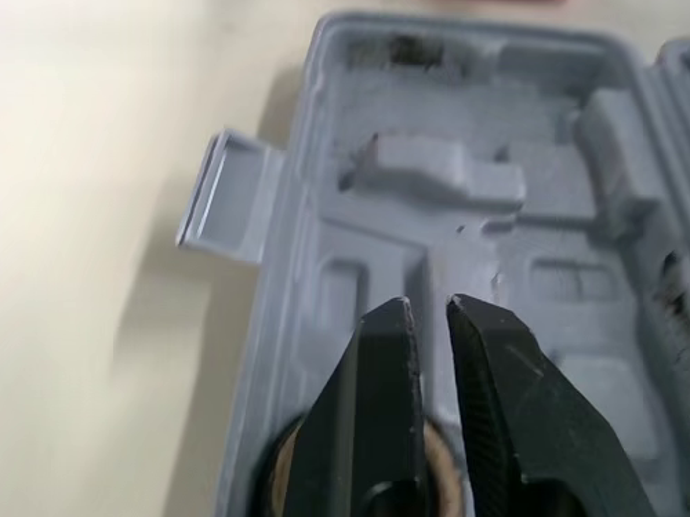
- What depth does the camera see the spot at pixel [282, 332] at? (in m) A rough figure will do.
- 0.13 m
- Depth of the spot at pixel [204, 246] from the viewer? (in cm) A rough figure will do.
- 14 cm
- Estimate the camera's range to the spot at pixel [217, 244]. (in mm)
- 138 mm
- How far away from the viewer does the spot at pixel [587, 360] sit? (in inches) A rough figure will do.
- 5 in
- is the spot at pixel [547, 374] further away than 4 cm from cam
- yes
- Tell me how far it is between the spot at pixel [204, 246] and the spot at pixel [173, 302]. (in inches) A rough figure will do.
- 1 in
